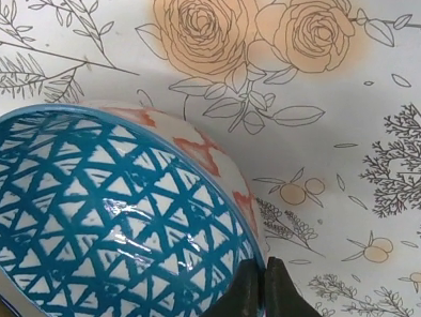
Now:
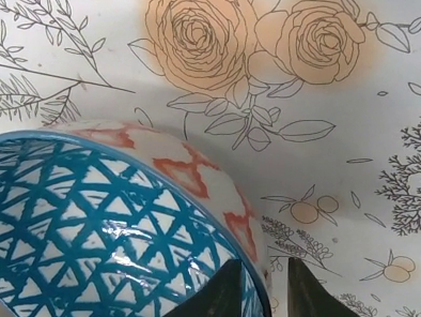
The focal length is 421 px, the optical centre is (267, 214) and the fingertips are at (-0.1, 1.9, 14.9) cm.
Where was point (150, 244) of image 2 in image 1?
[146, 224]
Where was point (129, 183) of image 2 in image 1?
[133, 165]
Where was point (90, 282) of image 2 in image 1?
[86, 257]
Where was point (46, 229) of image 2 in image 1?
[49, 203]
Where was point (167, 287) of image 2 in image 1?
[160, 266]
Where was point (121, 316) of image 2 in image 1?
[115, 291]
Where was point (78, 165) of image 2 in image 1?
[87, 143]
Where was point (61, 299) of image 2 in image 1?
[58, 271]
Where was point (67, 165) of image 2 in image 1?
[77, 143]
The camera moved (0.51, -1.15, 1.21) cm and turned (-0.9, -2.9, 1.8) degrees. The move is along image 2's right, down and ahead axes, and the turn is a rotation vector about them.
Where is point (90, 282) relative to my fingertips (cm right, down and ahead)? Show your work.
Same point in image 1: (86, 257)
Lens distortion: small
Corrected for the turn = (86, 257) rotated by (0.9, 2.9, -1.8) degrees = (112, 255)
Shift in y = 255 - 282 = -27 px
Pixels from centre = 255 - 214 = 41 px
Depth = (focal length * move down - pixels from centre * move ahead) / shift = (421 * (-1.15) - 41 * 1.21) / (-27) = (-484.15 - 49.61) / (-27) = -533.76 / (-27) = 19.8 cm
Right of the camera = (x - centre x) * depth / focal length = (90 - 267) * 19.8 / 421 = -8.3 cm
Down from the camera = (y - centre y) * depth / focal length = (282 - 214) * 19.8 / 421 = 3.2 cm
Offset = (right, down, depth) - fingertips = (-8.3, 3.2, 19.8) - (-0.1, 1.9, 14.9) = (-8.2, 1.3, 4.9) cm
Would closing now pinch that exact spot? no
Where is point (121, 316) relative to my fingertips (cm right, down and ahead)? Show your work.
Same point in image 1: (115, 291)
Lens distortion: small
Corrected for the turn = (115, 291) rotated by (0.9, 2.9, -1.8) degrees = (141, 287)
Shift in y = 287 - 316 = -29 px
Pixels from centre = 287 - 214 = 73 px
Depth = (focal length * move down - pixels from centre * move ahead) / shift = (421 * (-1.15) - 73 * 1.21) / (-29) = (-484.15 - 88.33) / (-29) = -572.48 / (-29) = 19.7 cm
Right of the camera = (x - centre x) * depth / focal length = (121 - 267) * 19.7 / 421 = -6.8 cm
Down from the camera = (y - centre y) * depth / focal length = (316 - 214) * 19.7 / 421 = 4.8 cm
Offset = (right, down, depth) - fingertips = (-6.8, 4.8, 19.7) - (-0.1, 1.9, 14.9) = (-6.7, 2.9, 4.8) cm
Would closing now pinch that exact spot? no
